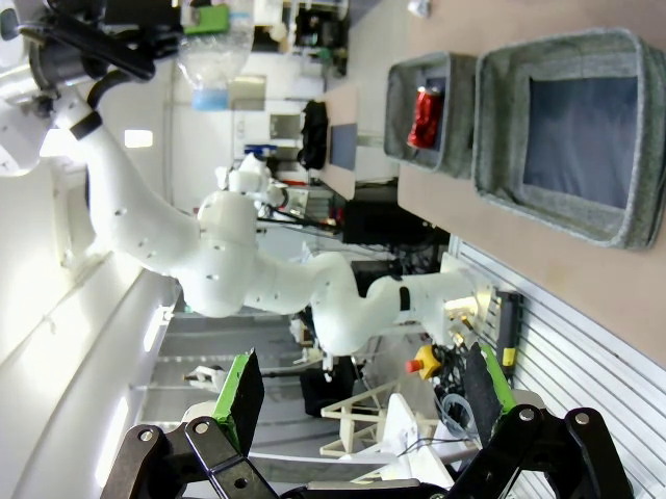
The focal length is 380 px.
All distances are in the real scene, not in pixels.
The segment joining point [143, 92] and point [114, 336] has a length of 2882 mm.
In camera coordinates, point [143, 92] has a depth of 3958 mm.
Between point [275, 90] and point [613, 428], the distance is 6271 mm.
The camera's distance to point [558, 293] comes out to 460 mm.
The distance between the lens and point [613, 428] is 460 mm.
